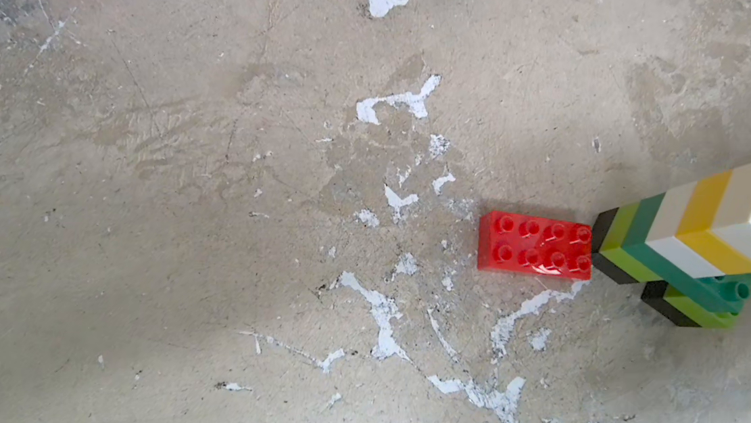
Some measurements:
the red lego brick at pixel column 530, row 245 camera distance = 26.8 cm
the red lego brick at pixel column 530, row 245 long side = 6.8 cm
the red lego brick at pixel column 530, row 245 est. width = 3.1 cm
